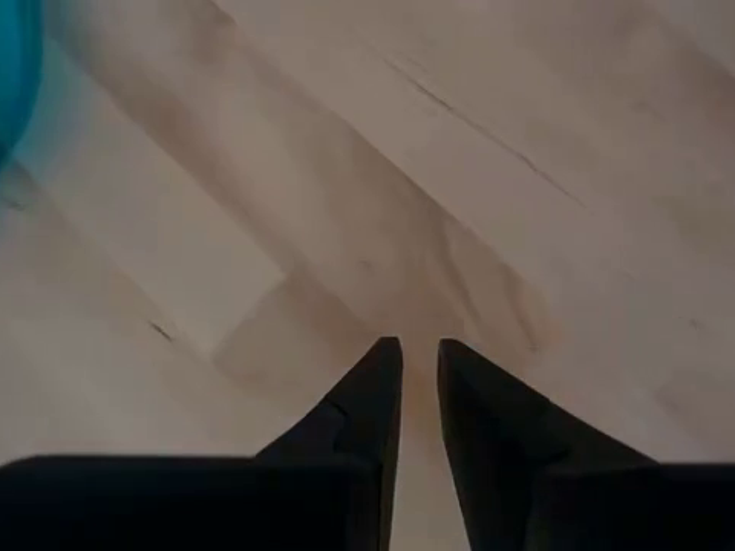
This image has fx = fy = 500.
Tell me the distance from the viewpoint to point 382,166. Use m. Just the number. 0.169
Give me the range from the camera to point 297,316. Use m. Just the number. 0.169
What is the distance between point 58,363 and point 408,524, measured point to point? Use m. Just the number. 0.135
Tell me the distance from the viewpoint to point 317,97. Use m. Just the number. 0.174
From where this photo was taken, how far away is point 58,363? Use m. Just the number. 0.180
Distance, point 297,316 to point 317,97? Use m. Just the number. 0.076
